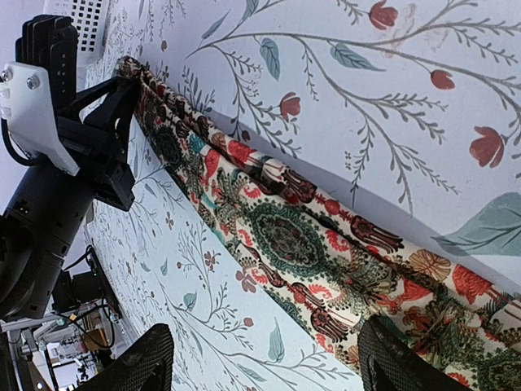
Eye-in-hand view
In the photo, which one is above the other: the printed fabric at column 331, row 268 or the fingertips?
The printed fabric at column 331, row 268 appears above the fingertips in the photo.
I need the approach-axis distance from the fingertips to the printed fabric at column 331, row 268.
Close to 1.3 cm.
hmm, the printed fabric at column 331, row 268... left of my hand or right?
It's right for the printed fabric at column 331, row 268.
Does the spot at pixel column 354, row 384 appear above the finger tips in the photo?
No.
